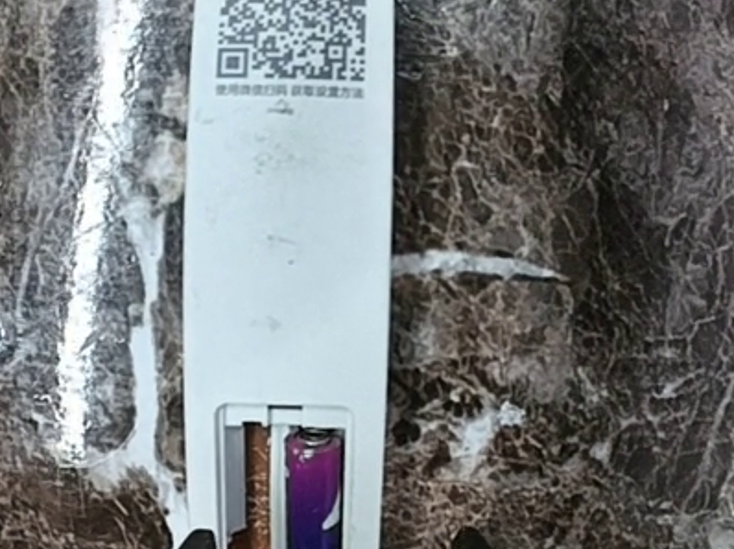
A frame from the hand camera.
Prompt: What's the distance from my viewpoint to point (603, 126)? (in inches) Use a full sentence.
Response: The range from the camera to point (603, 126) is 5.0 in.

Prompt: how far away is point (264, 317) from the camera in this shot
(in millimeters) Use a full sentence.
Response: From where the picture was taken, point (264, 317) is about 104 mm away.

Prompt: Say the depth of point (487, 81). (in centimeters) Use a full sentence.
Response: In camera coordinates, point (487, 81) has a depth of 12.5 cm.

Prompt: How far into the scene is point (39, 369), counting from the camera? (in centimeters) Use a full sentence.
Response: From the lens, point (39, 369) is about 12.2 cm away.

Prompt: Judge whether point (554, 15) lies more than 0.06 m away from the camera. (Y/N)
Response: Y

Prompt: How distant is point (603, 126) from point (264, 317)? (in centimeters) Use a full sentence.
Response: The real-world distance between point (264, 317) and point (603, 126) is approximately 8.3 cm.

